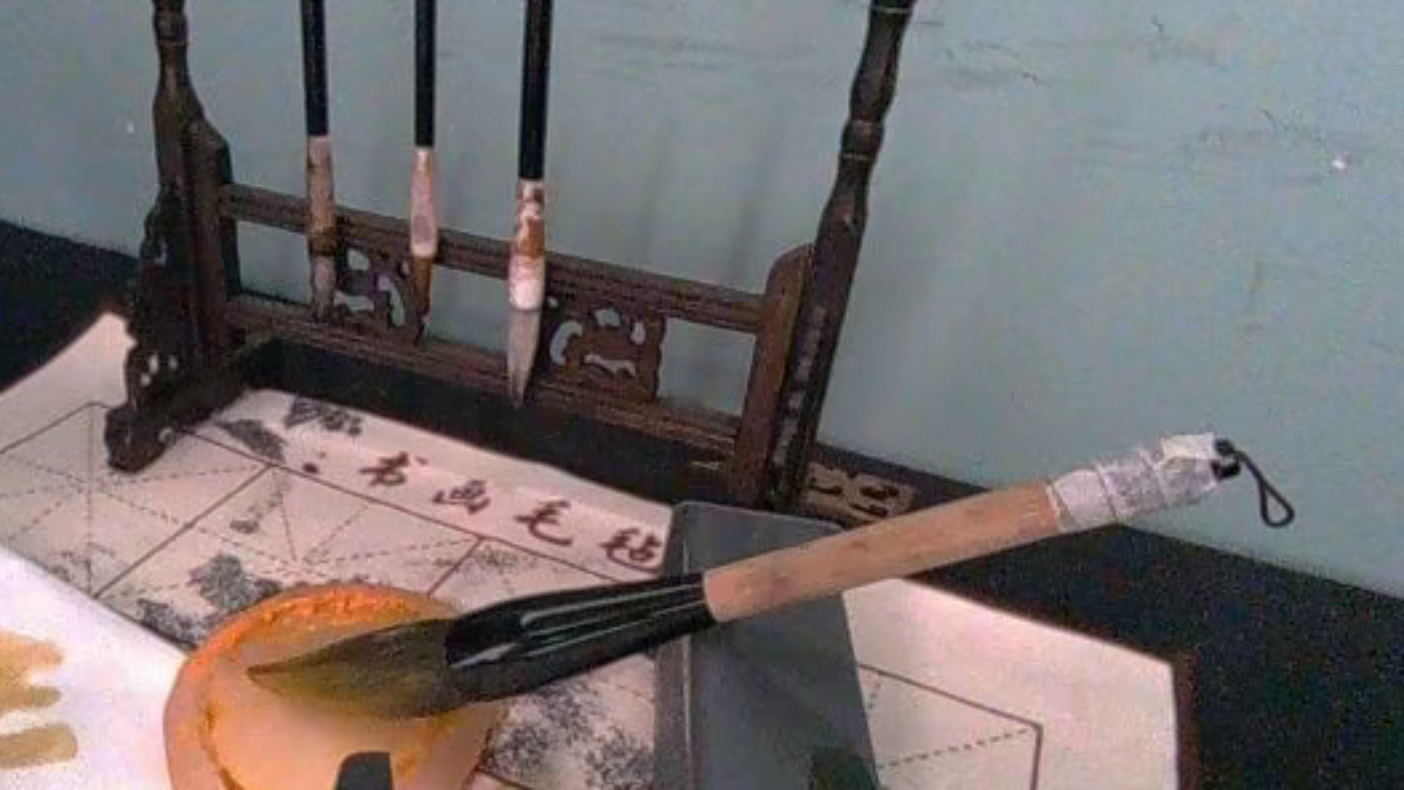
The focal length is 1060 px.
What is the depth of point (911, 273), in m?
0.437
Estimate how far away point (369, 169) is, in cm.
53.1
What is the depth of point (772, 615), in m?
0.276
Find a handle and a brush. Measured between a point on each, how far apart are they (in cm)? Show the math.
Handle: at (1162, 476), depth ≈ 21.6 cm
Brush: at (428, 665), depth ≈ 27.9 cm
Offset across the image ≈ 16.8 cm
Depth offset = 27.9 − 21.6 = 6.3 cm
Total distance = √(offset across the image² + depth offset²) = √(16.8² + 6.3²) = 17.9 cm
